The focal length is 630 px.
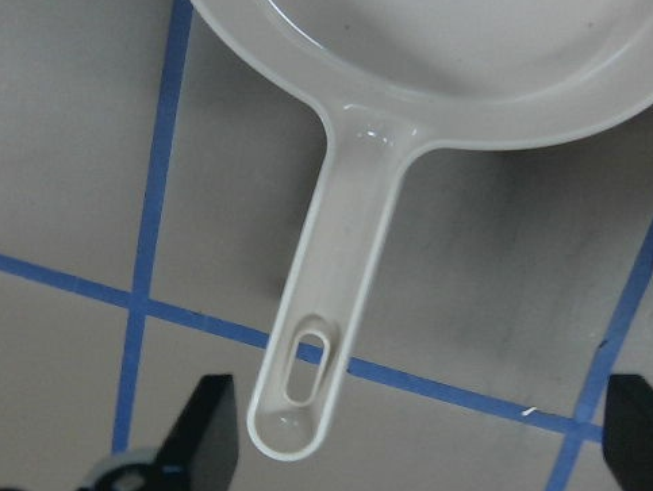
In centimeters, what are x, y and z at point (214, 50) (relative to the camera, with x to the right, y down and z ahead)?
(-5.1, -9.0, 29.7)

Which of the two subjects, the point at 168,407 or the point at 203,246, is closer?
the point at 203,246

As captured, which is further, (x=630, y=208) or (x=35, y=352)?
(x=35, y=352)

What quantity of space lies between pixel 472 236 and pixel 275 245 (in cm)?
9.7

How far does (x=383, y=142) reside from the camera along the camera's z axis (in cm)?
25.5

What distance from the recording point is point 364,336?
32.3 cm

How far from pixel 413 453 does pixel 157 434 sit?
142 millimetres

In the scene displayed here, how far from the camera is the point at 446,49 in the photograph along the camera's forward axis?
277 millimetres

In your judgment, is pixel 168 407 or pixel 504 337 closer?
pixel 504 337

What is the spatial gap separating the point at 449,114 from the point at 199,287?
15.3cm

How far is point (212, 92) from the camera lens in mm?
303

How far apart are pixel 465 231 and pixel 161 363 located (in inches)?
6.94

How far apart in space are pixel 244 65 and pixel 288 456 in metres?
0.175

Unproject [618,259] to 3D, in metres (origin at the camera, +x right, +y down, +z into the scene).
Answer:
(0.138, 0.006, 0.290)

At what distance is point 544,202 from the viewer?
0.949 ft

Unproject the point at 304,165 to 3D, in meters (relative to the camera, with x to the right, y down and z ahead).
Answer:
(-0.010, -0.038, 0.304)

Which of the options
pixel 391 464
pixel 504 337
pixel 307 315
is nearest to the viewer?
pixel 307 315

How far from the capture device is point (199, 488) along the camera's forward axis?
0.110 m

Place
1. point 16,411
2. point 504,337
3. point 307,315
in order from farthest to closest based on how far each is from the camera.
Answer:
1. point 16,411
2. point 504,337
3. point 307,315

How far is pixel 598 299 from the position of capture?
0.297m

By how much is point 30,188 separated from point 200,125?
9.7cm

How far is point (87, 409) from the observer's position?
363 mm

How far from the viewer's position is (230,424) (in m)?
0.138
